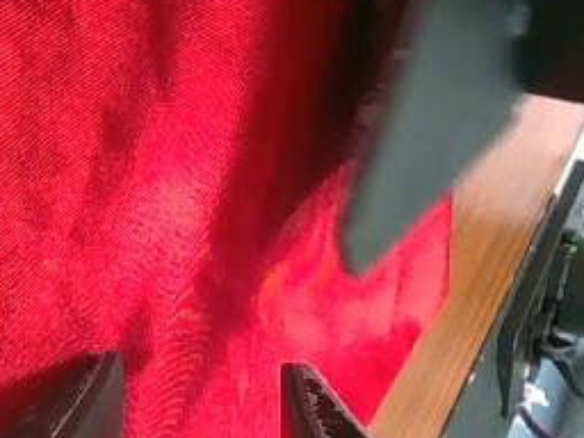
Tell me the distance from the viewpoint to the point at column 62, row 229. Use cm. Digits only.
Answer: 13.4
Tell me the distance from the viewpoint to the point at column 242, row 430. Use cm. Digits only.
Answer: 19.9
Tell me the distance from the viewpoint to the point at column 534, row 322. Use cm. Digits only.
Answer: 52.6
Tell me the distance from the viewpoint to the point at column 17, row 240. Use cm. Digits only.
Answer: 12.5
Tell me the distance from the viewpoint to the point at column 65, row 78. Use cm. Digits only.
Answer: 12.8
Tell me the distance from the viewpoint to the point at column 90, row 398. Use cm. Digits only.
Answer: 11.9
